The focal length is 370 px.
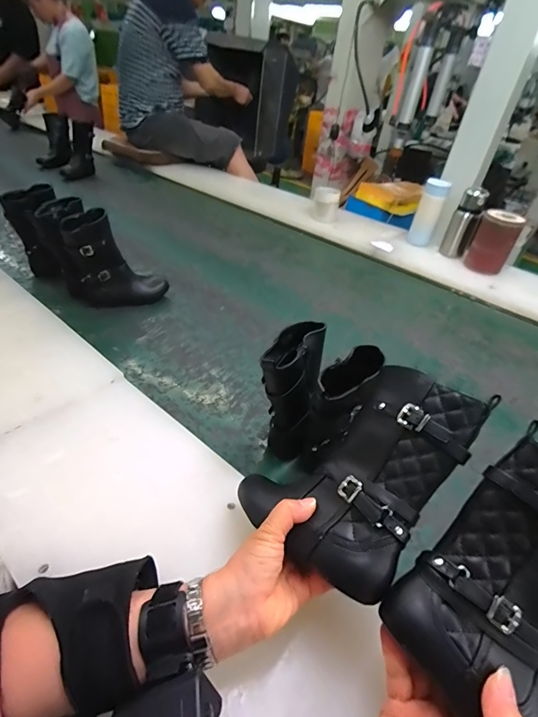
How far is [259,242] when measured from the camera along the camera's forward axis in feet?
3.804

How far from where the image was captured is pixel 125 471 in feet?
1.548

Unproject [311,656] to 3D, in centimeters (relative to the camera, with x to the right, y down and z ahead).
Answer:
(3.8, 26.7, 33.6)

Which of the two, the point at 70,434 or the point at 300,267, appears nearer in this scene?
the point at 70,434

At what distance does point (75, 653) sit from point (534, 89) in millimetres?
2353

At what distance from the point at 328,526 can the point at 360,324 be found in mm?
601

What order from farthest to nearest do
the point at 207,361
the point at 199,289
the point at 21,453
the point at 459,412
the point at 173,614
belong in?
1. the point at 199,289
2. the point at 207,361
3. the point at 21,453
4. the point at 459,412
5. the point at 173,614

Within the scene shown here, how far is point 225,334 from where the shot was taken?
31.16 inches

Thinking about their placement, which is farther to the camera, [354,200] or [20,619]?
[354,200]

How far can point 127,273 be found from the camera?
81.7cm

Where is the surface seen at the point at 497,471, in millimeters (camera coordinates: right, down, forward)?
(178, 88, 292)

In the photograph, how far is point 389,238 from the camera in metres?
1.243

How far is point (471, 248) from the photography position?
1083mm

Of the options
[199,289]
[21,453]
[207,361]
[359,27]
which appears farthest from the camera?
[359,27]

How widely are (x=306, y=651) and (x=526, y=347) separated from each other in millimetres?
820

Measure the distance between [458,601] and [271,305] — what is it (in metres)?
0.672

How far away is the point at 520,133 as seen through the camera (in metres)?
1.808

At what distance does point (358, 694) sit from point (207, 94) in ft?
7.266

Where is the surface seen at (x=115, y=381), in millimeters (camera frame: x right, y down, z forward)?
(-243, 37, 592)

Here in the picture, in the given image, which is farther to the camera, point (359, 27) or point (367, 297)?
point (359, 27)

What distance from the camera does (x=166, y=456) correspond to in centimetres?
49.7

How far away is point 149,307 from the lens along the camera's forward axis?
0.861 m

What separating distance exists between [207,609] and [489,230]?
44.69 inches
